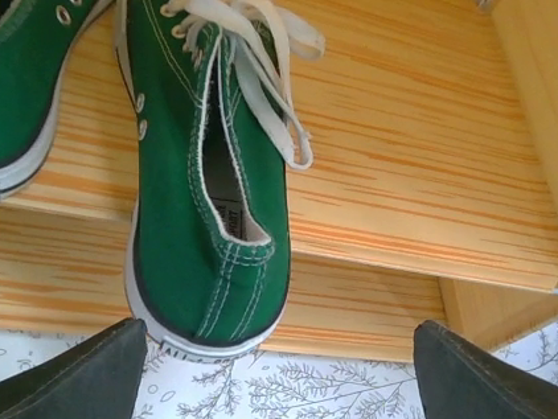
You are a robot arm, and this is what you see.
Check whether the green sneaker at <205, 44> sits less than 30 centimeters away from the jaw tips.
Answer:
Yes.
